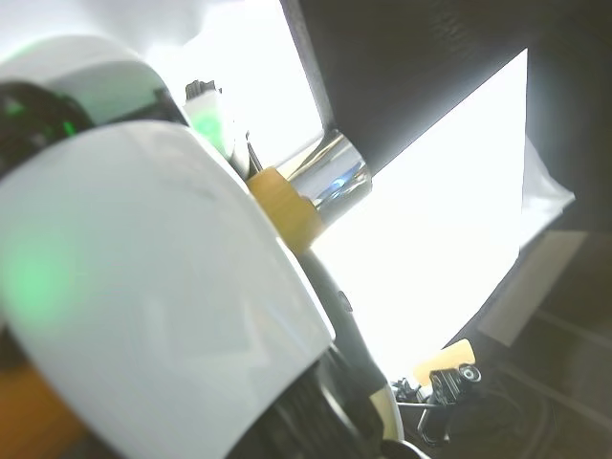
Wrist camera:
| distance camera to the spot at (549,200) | 0.620 m |
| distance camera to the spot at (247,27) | 0.219 m |
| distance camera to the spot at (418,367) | 0.339 m |
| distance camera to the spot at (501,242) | 0.620 m |
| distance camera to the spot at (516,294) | 2.047 m |
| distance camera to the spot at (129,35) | 0.188 m |
